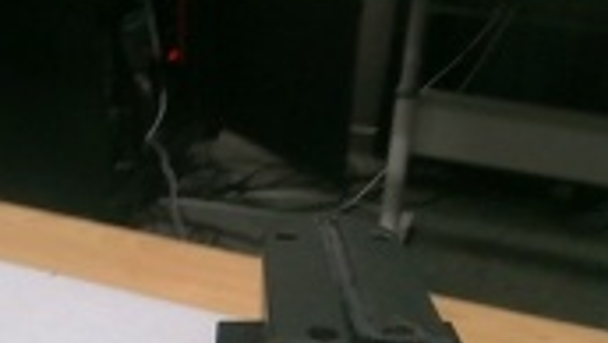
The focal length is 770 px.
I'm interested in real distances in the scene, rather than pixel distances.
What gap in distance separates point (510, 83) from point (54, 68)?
113.8 centimetres

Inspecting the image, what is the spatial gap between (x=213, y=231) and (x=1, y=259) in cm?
143.2

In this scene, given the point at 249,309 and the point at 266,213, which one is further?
the point at 266,213

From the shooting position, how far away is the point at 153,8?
1991 millimetres

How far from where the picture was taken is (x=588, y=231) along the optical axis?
6.818ft

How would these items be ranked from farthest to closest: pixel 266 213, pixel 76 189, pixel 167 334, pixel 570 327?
pixel 266 213, pixel 76 189, pixel 570 327, pixel 167 334

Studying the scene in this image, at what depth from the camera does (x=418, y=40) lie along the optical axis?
1682mm

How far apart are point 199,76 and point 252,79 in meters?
0.178

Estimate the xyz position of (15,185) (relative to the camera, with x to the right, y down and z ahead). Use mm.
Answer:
(-686, 33, 1774)

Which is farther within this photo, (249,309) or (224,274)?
(224,274)

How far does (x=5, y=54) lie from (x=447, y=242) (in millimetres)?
1141

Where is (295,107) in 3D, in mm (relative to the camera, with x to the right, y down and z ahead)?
(-30, -172, 2146)

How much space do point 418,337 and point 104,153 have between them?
1.702 m

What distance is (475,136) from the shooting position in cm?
179.2

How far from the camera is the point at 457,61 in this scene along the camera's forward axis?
2.009m

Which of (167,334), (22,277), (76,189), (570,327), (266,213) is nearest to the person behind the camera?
(167,334)

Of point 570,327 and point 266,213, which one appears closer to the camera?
point 570,327

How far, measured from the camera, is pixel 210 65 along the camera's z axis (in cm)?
223.6

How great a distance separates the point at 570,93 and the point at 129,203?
1144mm

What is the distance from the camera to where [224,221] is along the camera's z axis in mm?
1935

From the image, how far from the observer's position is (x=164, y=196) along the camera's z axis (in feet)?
6.644

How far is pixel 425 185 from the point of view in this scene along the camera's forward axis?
88.69 inches

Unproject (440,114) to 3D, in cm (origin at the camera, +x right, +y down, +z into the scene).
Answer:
(30.4, -12.5, 179.4)
